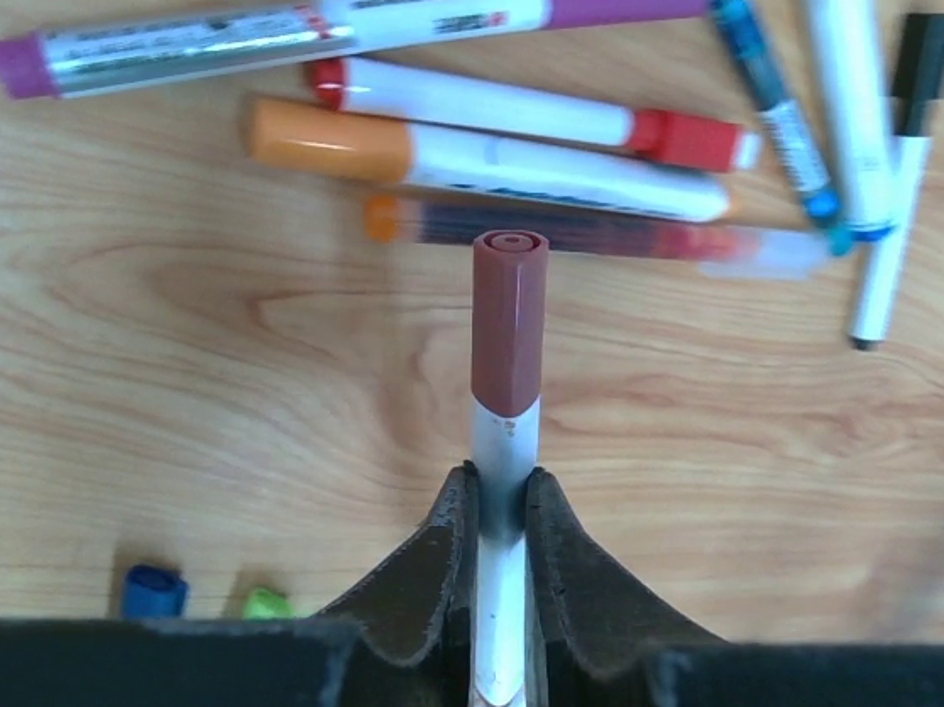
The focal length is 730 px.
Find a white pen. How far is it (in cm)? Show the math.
Location: (850, 22)
Endpoints: (828, 117), (889, 108)
Size in the image = √((889 - 828)² + (117 - 108)²) = 62 px
Actual size ≈ 1.6 cm
Depth = focal length · actual size / size in the image = 730 · 1.6 / 62 = 18.8 cm
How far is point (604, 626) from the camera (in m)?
0.076
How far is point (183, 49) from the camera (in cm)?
12.4
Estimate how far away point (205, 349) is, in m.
0.156
